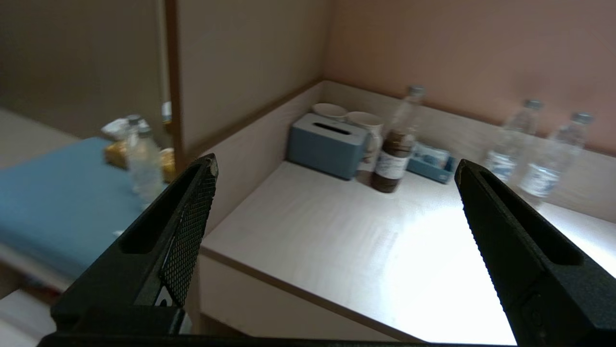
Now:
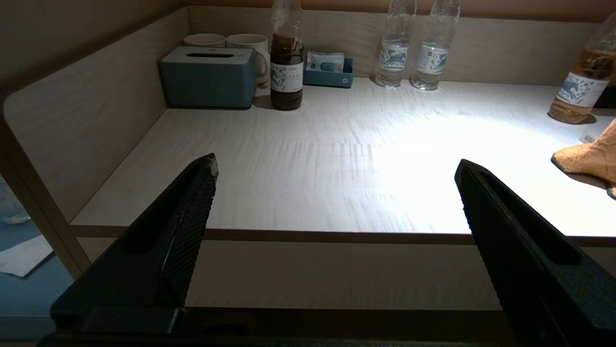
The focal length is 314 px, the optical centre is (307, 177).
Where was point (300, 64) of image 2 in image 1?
[406, 158]
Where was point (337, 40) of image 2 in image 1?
[446, 138]
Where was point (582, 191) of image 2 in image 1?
out of view
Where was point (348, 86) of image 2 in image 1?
[445, 182]
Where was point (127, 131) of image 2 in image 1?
[252, 177]
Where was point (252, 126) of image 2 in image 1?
[348, 199]
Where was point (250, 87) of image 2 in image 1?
[357, 164]
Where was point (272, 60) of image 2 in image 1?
[383, 148]
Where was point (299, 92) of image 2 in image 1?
[397, 180]
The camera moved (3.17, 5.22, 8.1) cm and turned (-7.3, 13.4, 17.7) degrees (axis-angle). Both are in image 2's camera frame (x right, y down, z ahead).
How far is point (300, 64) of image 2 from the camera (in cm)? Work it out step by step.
Match in image 1: (406, 158)
Lens distortion: small
Without the rotation = (406, 158) rotated by (7.3, -13.4, -17.7) degrees = (316, 102)
Disparity in y = 102 - 64 = 38 px
Pixels from centre = 102 - 177 = -75 px
Depth = (focal length × move down - pixels from centre × move ahead) / disparity = (314 × 5.22 - (-75) × 8.1) / 38 = (1639.08 - (-607.5)) / 38 = 2246.58 / 38 = 59.1 cm
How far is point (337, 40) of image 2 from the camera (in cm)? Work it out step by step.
Match in image 1: (446, 138)
Lens distortion: small
Without the rotation = (446, 138) rotated by (7.3, -13.4, -17.7) degrees = (346, 73)
Disparity in y = 73 - 40 = 33 px
Pixels from centre = 73 - 177 = -104 px
Depth = (focal length × move down - pixels from centre × move ahead) / disparity = (314 × 5.22 - (-104) × 8.1) / 33 = (1639.08 - (-842.4)) / 33 = 2481.48 / 33 = 75.2 cm
